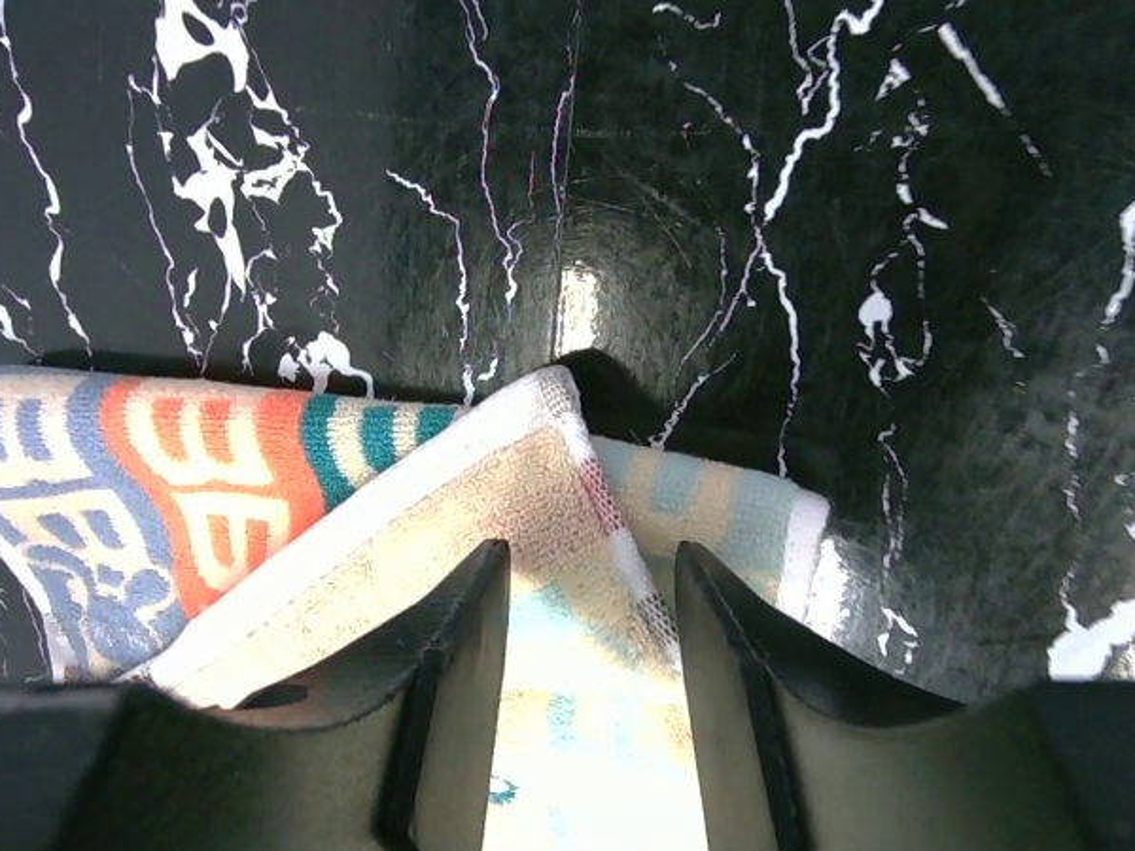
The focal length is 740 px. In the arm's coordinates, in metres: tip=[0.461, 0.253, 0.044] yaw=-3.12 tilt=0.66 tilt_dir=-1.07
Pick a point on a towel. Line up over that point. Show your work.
Towel: at (220, 486)
Spot straight below the gripper: (603, 544)
Error right in the picture ≈ -0.114 m
Error up in the picture ≈ -0.003 m
Picture right, in the arm's axes = (cos(yaw), sin(yaw)) = (cos(-3.12), sin(-3.12)) = (-1.000, -0.022)
Picture up, in the arm's axes = (-sin(yaw), cos(yaw)) = (0.022, -1.000)
Move = error right × picture right + error up × picture up = -0.114 × (-1.000, -0.022) + (-0.003) × (0.022, -1.000) = (0.114, 0.006) m
New position = tip + move = (0.461, 0.253) + (0.114, 0.006) = (0.575, 0.259) m
Length of the move = √(0.114² + 0.006²) = 0.114 m
Lined up to begin with (within 0.02 m)? 0.114 ≥ 0.02, so no
